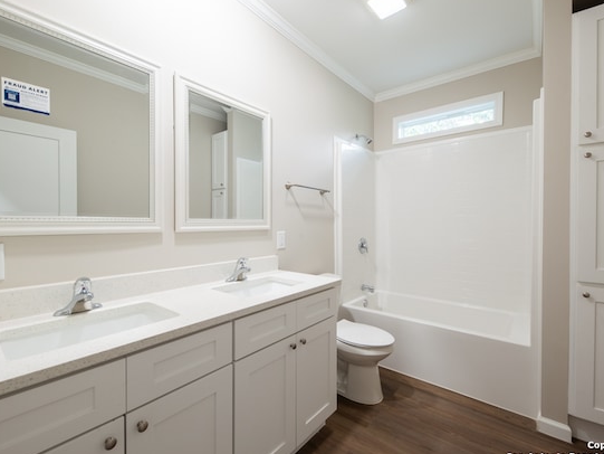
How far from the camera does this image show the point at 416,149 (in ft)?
9.84

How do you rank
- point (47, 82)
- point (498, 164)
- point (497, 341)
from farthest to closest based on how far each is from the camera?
point (498, 164)
point (497, 341)
point (47, 82)

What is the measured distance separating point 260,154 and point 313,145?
0.60 meters

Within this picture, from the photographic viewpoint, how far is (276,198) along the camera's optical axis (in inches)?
81.8

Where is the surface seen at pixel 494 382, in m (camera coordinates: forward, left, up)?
(1.95, -1.31, -1.06)

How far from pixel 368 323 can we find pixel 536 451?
4.02 feet

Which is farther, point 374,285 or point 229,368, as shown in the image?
point 374,285

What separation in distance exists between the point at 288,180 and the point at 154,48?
1.10 meters

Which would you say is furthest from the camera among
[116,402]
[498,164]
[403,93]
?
[403,93]

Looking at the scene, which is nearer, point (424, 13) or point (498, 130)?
point (424, 13)

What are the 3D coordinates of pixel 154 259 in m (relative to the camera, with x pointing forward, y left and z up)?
(1.43, 0.71, -0.16)

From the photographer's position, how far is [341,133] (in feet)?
8.94

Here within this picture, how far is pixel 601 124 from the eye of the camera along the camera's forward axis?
1496 millimetres

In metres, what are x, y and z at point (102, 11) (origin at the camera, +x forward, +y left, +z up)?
(1.26, 0.86, 0.92)

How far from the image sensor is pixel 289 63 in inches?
85.7

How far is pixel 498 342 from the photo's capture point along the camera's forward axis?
6.31 feet

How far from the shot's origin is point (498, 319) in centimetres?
254

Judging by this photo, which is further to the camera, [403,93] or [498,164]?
[403,93]

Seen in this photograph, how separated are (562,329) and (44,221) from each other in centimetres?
256

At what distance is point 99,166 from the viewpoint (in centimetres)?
127

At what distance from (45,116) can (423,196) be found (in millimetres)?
2923

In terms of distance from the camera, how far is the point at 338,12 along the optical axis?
1990 millimetres

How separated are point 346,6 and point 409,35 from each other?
60cm
